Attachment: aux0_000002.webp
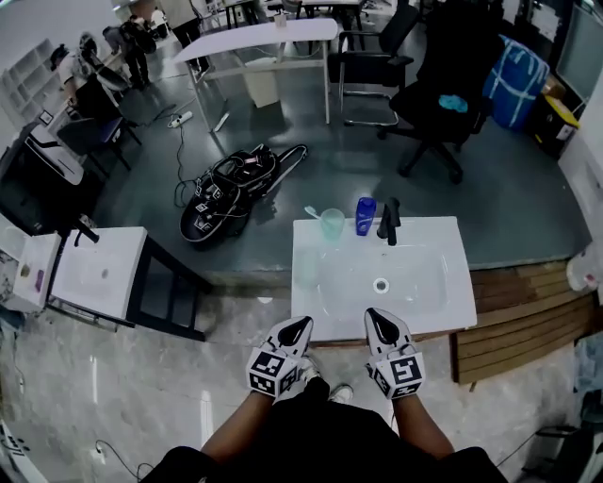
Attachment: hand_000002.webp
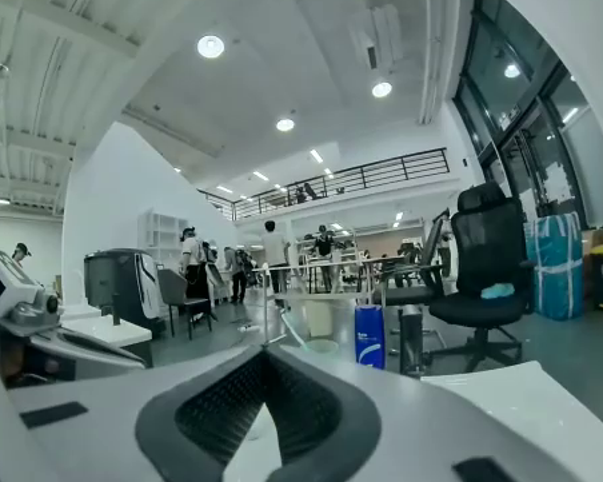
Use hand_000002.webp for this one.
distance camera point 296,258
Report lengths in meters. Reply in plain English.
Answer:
The scene depth at point 296,258 is 6.11 m.
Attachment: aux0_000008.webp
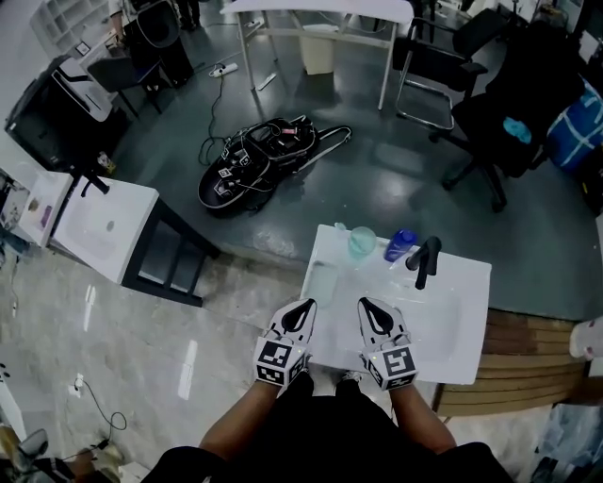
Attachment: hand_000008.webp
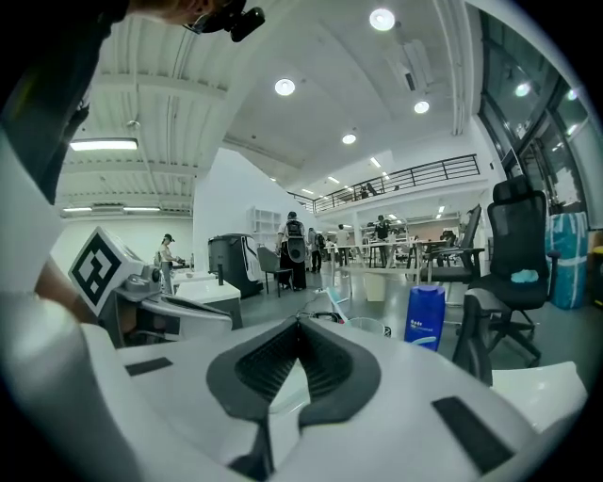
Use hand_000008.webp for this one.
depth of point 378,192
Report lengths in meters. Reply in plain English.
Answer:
The camera sees point 378,192 at a depth of 5.16 m.
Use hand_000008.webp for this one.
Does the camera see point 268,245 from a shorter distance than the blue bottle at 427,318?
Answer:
no
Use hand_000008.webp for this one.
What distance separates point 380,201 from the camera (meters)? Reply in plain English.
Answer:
The scene depth at point 380,201 is 4.62 m.
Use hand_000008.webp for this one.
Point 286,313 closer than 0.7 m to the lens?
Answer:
no
